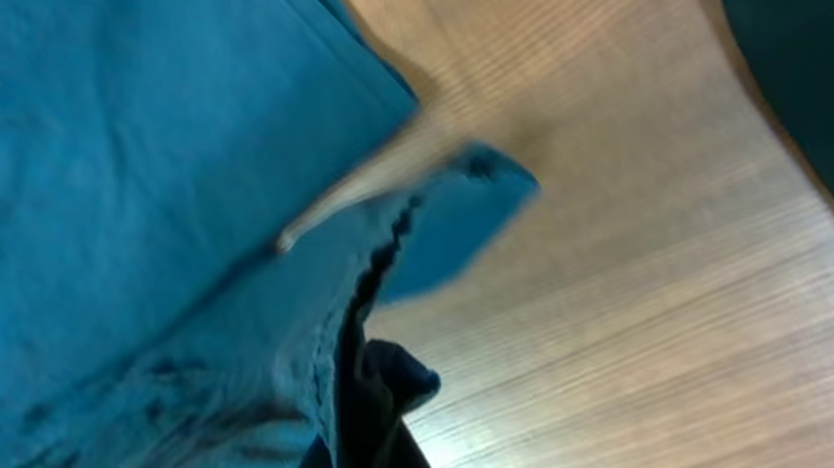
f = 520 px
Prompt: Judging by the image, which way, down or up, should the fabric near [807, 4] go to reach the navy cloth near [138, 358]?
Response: down

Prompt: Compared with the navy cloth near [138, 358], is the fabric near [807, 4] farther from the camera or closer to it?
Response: closer

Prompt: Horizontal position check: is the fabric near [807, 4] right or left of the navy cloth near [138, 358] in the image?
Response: right

